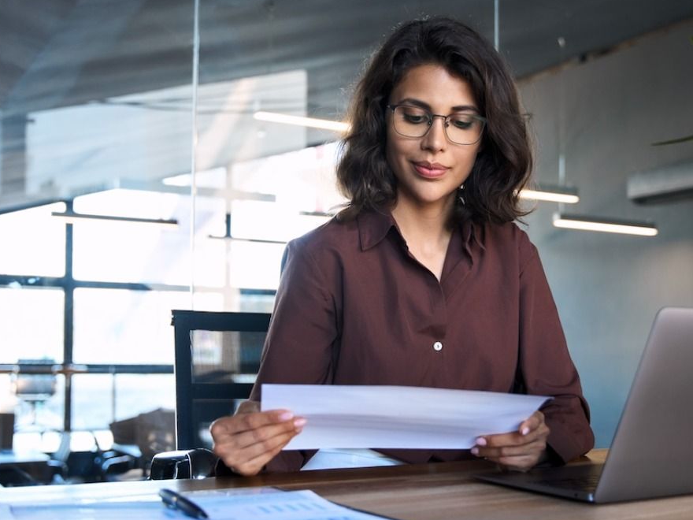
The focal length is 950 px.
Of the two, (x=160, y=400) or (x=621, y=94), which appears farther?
(x=621, y=94)

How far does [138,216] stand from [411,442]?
2.88 meters

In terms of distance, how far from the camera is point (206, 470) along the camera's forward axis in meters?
2.06

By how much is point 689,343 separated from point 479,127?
882mm

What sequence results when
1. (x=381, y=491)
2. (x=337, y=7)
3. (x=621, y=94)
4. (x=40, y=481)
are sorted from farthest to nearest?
(x=621, y=94), (x=337, y=7), (x=40, y=481), (x=381, y=491)

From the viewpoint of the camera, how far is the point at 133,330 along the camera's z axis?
392 centimetres

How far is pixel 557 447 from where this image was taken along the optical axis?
152 centimetres

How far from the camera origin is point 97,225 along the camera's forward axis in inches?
153

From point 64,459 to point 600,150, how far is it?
3340mm

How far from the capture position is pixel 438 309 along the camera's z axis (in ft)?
5.75

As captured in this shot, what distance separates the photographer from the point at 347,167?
1930 mm

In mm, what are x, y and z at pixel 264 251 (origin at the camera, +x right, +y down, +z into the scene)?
(-364, -37, 4242)

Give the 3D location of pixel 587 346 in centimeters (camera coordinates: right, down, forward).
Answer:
(135, 49, 529)

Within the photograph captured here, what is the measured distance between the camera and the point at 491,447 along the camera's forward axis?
4.54ft

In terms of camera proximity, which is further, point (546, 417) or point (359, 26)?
point (359, 26)

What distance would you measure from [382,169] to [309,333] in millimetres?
400

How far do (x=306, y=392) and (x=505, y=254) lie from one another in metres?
0.84

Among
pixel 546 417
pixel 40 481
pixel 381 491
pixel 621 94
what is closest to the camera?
pixel 381 491

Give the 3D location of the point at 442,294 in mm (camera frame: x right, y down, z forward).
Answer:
(181, 64, 1770)

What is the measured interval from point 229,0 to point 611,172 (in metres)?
2.43

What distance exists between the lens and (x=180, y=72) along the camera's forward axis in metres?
4.13

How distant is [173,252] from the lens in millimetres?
4037
